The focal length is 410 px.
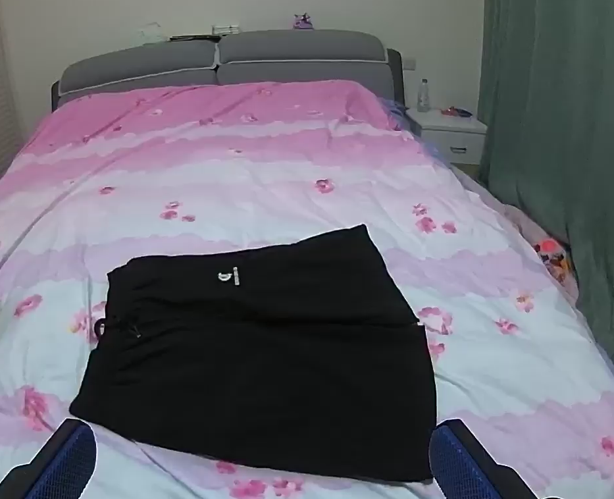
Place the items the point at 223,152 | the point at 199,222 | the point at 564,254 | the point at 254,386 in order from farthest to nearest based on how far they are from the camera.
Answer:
the point at 564,254 → the point at 223,152 → the point at 199,222 → the point at 254,386

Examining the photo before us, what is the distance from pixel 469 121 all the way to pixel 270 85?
4.261 feet

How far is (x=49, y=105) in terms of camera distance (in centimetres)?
210.3

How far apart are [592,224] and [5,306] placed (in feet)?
6.428

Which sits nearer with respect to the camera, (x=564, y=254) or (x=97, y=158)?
(x=97, y=158)

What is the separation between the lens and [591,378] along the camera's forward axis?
1.731ft

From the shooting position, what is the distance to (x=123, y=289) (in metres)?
0.672

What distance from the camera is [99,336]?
616 millimetres

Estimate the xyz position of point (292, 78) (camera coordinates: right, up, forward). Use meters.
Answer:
(-0.054, 0.857, 1.906)

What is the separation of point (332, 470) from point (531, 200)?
177.5 centimetres

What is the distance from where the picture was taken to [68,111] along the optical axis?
60.93 inches

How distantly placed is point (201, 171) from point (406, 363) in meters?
0.777

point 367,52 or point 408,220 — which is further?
point 367,52

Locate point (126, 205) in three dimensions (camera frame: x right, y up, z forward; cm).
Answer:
(-43.9, 11.8, 92.8)

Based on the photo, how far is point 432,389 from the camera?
536 millimetres

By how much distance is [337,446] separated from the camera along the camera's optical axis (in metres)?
0.457

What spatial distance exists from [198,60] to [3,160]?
1.358 metres

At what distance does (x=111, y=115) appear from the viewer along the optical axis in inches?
60.02

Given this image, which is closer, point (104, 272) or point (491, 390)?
point (491, 390)

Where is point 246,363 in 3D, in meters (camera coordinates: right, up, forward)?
(-0.084, -0.160, 0.553)

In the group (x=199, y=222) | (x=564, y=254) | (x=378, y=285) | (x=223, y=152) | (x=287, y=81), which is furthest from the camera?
(x=287, y=81)

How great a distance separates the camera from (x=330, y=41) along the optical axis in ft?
6.421

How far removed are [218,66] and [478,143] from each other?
150.4cm
